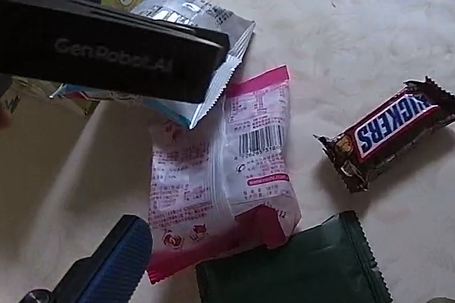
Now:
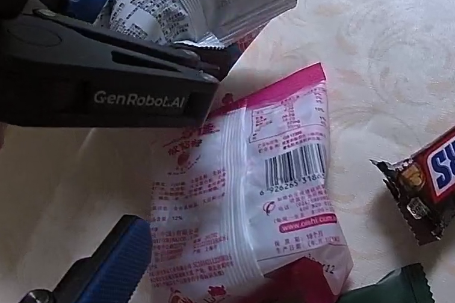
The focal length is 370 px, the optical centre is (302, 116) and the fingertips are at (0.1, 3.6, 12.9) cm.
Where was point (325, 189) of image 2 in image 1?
[281, 156]
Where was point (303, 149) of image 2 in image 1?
[267, 128]
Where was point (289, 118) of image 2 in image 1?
[259, 106]
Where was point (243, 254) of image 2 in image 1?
[220, 200]
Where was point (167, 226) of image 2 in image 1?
[164, 182]
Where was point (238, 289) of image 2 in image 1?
[215, 228]
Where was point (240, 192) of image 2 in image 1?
[220, 157]
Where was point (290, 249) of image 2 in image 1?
[254, 197]
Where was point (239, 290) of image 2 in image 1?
[216, 228]
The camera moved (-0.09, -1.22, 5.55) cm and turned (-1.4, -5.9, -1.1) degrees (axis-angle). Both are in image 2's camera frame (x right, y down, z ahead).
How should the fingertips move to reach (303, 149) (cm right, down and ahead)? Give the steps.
Match in image 1: (267, 128)
Lens distortion: small
Corrected for the turn = (267, 128) rotated by (1.4, 5.9, 1.1) degrees = (305, 119)
Shift in y = 119 − 149 = -30 px
Pixels from centre = 119 − 116 = 3 px
Depth = (focal length × move down − pixels from centre × move ahead) / shift = (370 × (-1.22) − 3 × 5.55) / (-30) = (-451.4 − 16.65) / (-30) = -468.05 / (-30) = 15.6 cm
Right of the camera = (x − centre x) × depth / focal length = (303 − 302) × 15.6 / 370 = 0.0 cm
Down from the camera = (y − centre y) × depth / focal length = (149 − 116) × 15.6 / 370 = 1.4 cm
From the fingertips = (right, down, depth) − fingertips = (0.0, 1.4, 15.6) − (0.1, 3.6, 12.9) = (-0.1, -2.2, 2.7) cm
Would closing now pinch that exact spot? no
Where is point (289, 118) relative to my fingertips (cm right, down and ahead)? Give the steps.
Match in image 1: (259, 106)
Lens distortion: small
Corrected for the turn = (259, 106) rotated by (1.4, 5.9, 1.1) degrees = (298, 97)
Shift in y = 97 − 118 = -21 px
Pixels from centre = 97 − 116 = -19 px
Depth = (focal length × move down − pixels from centre × move ahead) / shift = (370 × (-1.22) − (-19) × 5.55) / (-21) = (-451.4 − (-105.45)) / (-21) = -345.95 / (-21) = 16.5 cm
Right of the camera = (x − centre x) × depth / focal length = (289 − 302) × 16.5 / 370 = -0.6 cm
Down from the camera = (y − centre y) × depth / focal length = (118 − 116) × 16.5 / 370 = 0.1 cm
From the fingertips = (right, down, depth) − fingertips = (-0.6, 0.1, 16.5) − (0.1, 3.6, 12.9) = (-0.7, -3.5, 3.6) cm
Would closing now pinch that exact spot? no
